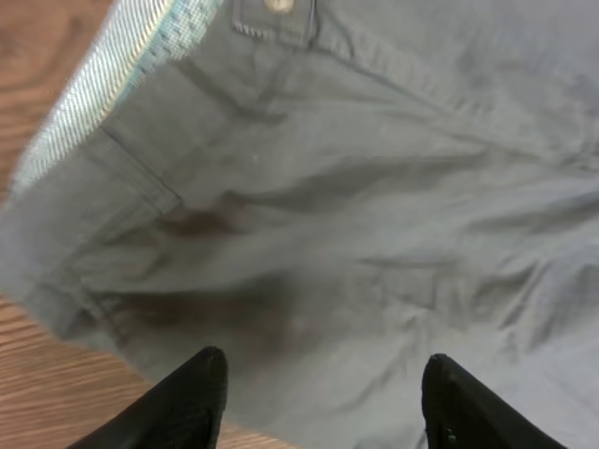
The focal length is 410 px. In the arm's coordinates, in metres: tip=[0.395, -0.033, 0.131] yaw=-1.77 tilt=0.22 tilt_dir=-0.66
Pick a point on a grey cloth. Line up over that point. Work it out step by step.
Grey cloth: pixel (365, 197)
Spot straight below the gripper: (302, 222)
Error right in the image ≈ 0.035 m
Error up in the image ≈ 0.014 m
Image right, in the arm's axes = (cos(yaw), sin(yaw)) = (cos(-1.77), sin(-1.77)) = (-0.198, -0.980)
Image up, in the arm's axes = (-sin(yaw), cos(yaw)) = (0.980, -0.198)
Move = error right · image right + error up · image up = 0.035 · (-0.198, -0.980) + 0.014 · (0.980, -0.198) = (0.007, -0.037) m
Goal = tip + move = (0.395, -0.033) + (0.007, -0.037) = (0.402, -0.070) m
Length of the move = √(0.007² + (-0.037)²) = 0.038 m
Lined up before the move (within 0.02 m)? 0.038 ≥ 0.02, so no
